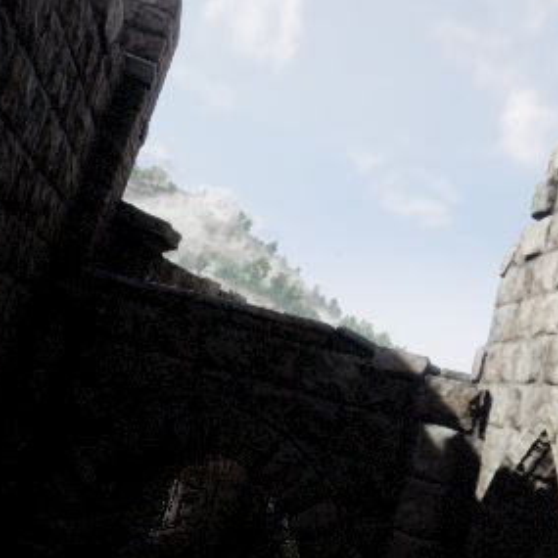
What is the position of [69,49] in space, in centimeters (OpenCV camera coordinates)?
(-169, -187, 551)

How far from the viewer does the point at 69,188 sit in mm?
7111

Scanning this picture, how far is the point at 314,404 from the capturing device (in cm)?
641

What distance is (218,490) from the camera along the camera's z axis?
1676 cm

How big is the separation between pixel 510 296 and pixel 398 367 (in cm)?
138

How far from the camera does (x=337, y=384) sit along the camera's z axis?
6.39m

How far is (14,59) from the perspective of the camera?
4.44 meters

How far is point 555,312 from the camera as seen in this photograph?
16.7 feet

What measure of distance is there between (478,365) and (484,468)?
48.1 inches

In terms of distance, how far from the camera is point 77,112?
21.0 feet

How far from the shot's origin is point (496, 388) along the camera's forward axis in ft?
19.4

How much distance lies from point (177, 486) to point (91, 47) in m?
11.6

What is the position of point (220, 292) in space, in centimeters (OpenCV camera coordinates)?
(-130, 37, 1495)

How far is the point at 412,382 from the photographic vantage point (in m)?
6.13

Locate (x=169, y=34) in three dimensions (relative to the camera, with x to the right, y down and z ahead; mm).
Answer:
(-1330, -3064, 8289)
